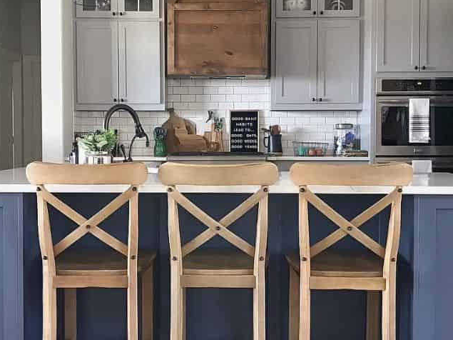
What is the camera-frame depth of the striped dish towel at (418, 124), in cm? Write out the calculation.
Edge pixels: (419, 97), (419, 144)
Physical size parallel to the image plane ≈ 40.0 cm
Apparent size = 144 − 97 = 47 px
Focal length ≈ 680 px
Depth = focal length × physical size ÷ apparent size = 680 × 40.0 ÷ 47 = 578.7 cm
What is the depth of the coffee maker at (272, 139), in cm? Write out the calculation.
Edge pixels: (272, 125), (272, 154)
Physical size parallel to the image plane ≈ 27.1 cm
Apparent size = 154 − 125 = 29 px
Depth = focal length × physical size ÷ apparent size = 680 × 27.1 ÷ 29 = 635.4 cm
